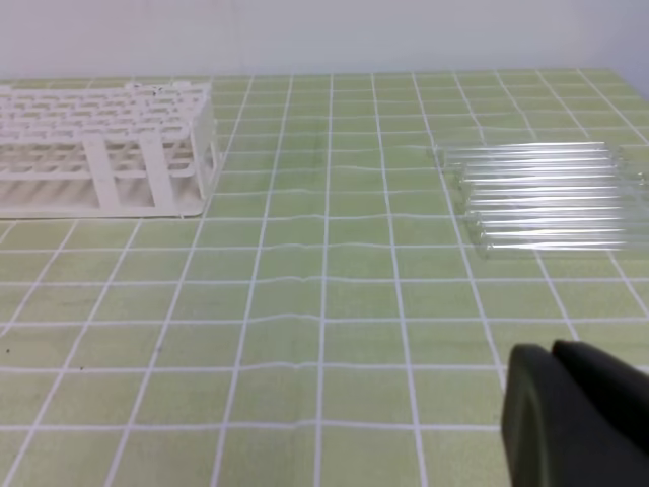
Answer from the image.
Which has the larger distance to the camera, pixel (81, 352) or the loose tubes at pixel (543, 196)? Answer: loose tubes at pixel (543, 196)
